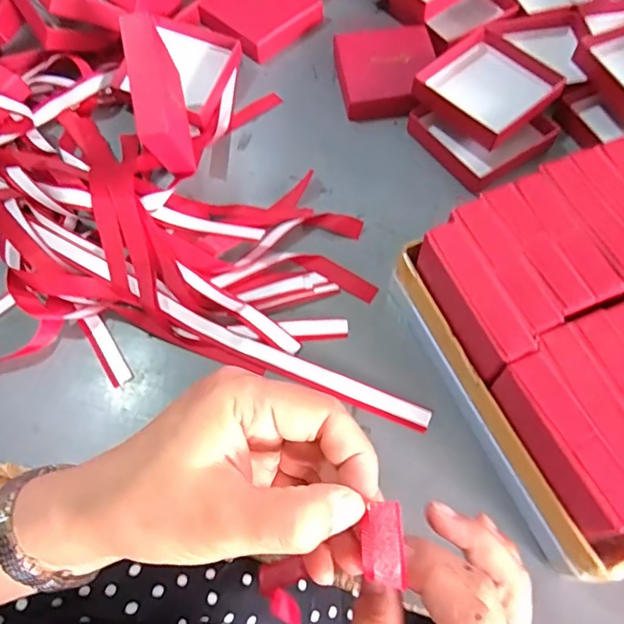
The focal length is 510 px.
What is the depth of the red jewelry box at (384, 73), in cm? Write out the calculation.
Edges: (334, 58), (435, 58)
Real size ≈ 9.5 cm
Size in the image = 435 − 334 = 101 px
Depth = focal length × real size ÷ size in the image = 510 × 9.5 ÷ 101 = 48.0 cm
